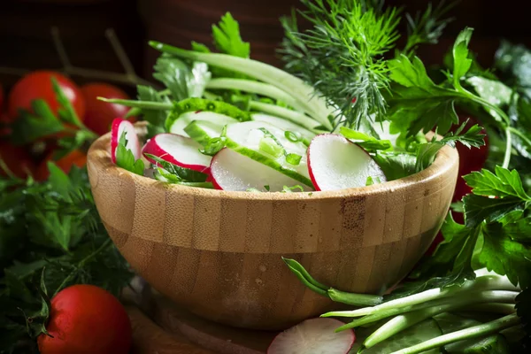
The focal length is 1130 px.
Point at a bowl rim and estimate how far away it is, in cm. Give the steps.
Pixel: (389, 186)
Edge pixels: (89, 175), (450, 170)
Size in the image = √((450 - 89)² + (175 - 170)²) = 361 px
True size ≈ 14.0 cm
Distance from the camera = focal length × true size / size in the image = 1130 × 14.0 / 361 = 43.8 cm
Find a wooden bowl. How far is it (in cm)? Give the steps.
Pixel: (268, 230)
Edge pixels: (114, 241), (433, 238)
Size in the image = √((433 - 114)² + (241 - 238)²) = 319 px
True size ≈ 12.0 cm
Distance from the camera = focal length × true size / size in the image = 1130 × 12.0 / 319 = 42.5 cm
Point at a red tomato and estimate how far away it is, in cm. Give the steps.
Pixel: (43, 92)
Edge pixels: (9, 94), (80, 92)
Size in the image = √((80 - 9)² + (94 - 92)²) = 71 px
True size ≈ 4.4 cm
Distance from the camera = focal length × true size / size in the image = 1130 × 4.4 / 71 = 70.0 cm
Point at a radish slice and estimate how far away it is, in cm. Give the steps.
Pixel: (246, 173)
Edge pixels: (211, 165), (311, 189)
Size in the image = √((311 - 211)² + (189 - 165)²) = 103 px
True size ≈ 4.0 cm
Distance from the camera = focal length × true size / size in the image = 1130 × 4.0 / 103 = 43.9 cm
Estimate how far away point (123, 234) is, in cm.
43.6
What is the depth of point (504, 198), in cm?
43.7
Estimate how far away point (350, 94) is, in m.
0.462
